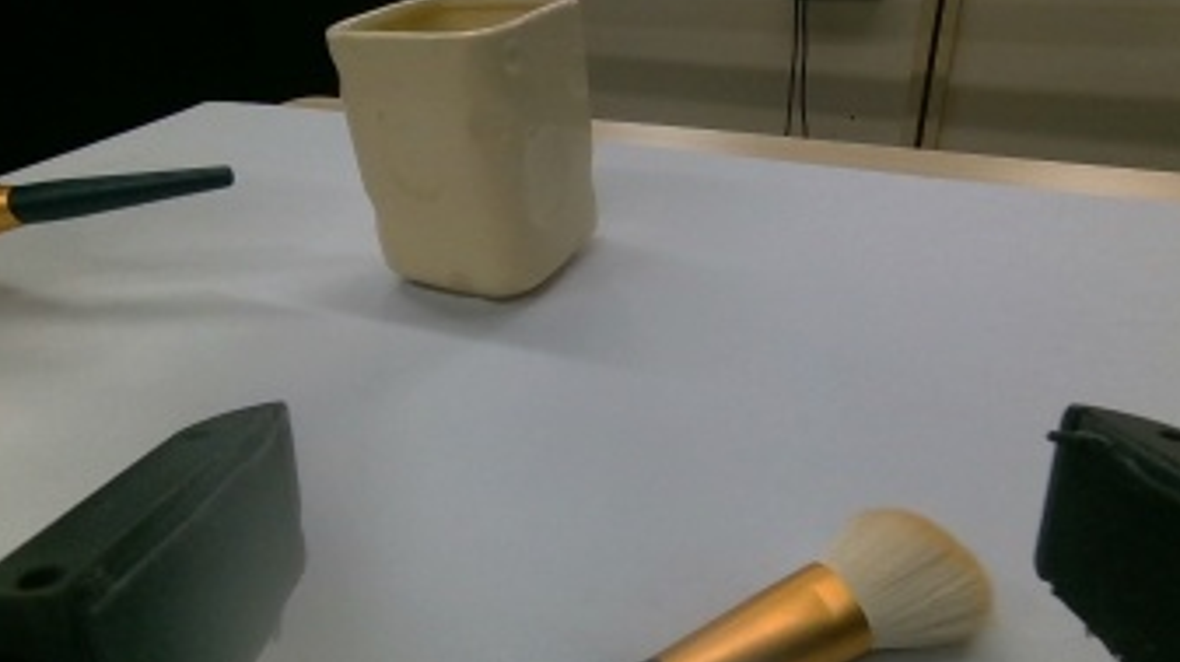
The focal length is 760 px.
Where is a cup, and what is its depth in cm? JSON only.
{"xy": [460, 71], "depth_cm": 26.5}
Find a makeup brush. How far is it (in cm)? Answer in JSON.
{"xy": [894, 590], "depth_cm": 17.0}
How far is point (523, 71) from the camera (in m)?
0.278
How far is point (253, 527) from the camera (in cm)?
7.8
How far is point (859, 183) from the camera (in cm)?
40.1
